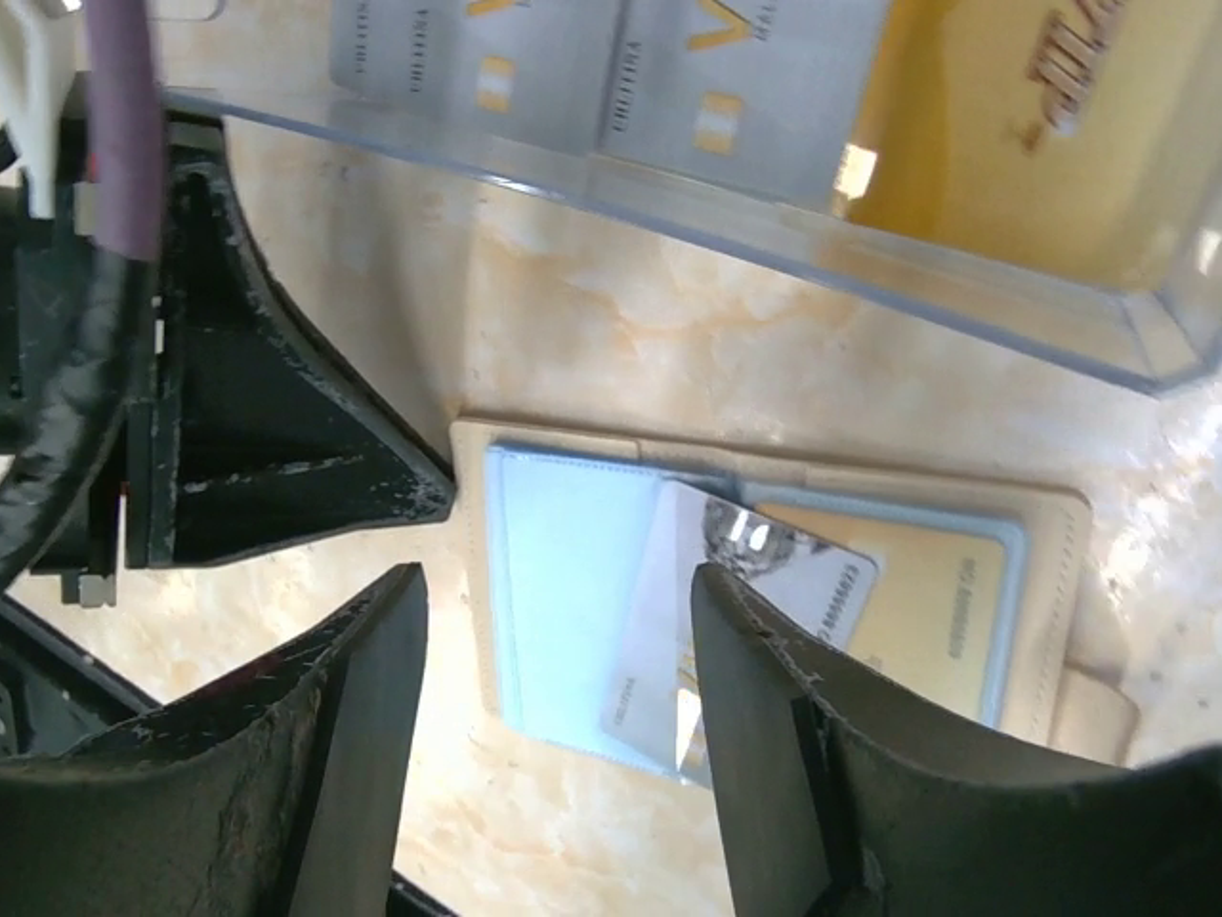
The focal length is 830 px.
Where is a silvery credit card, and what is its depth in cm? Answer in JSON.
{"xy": [739, 71], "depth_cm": 16.4}
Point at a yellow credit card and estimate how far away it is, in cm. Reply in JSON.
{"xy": [921, 639], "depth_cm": 19.7}
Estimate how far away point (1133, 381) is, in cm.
16.0
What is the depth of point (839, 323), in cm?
18.2
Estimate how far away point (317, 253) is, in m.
0.246
